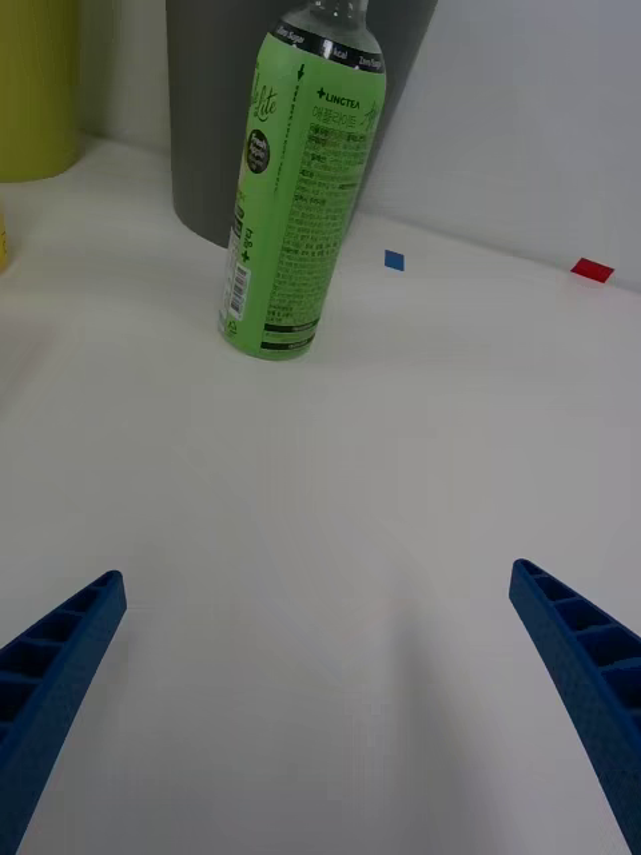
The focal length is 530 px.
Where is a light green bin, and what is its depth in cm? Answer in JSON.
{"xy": [38, 86], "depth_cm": 38.7}
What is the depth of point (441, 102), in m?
0.492
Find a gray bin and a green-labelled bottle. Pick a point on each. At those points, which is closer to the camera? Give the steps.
Gray bin: at (219, 120), depth ≈ 36.2 cm
Green-labelled bottle: at (295, 199), depth ≈ 25.8 cm
Compare the depths: 25.8 < 36.2
Closer: green-labelled bottle
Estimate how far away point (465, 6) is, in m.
0.443
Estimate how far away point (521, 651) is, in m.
0.226
